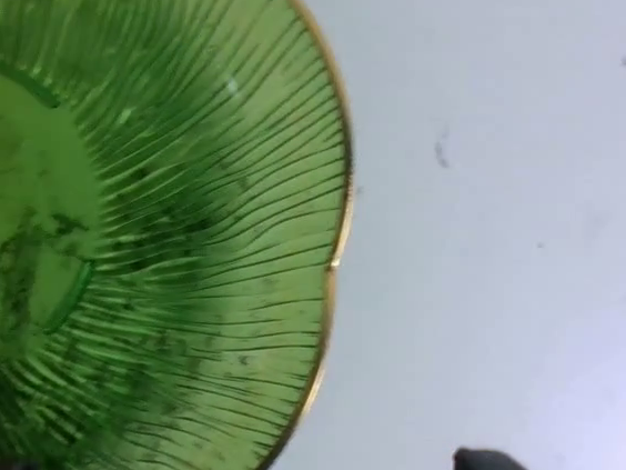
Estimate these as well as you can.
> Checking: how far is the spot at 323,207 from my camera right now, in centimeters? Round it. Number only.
30
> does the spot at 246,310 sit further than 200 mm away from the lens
Yes
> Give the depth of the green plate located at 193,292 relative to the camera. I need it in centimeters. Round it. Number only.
32
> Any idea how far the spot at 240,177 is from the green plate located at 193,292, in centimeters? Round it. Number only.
4
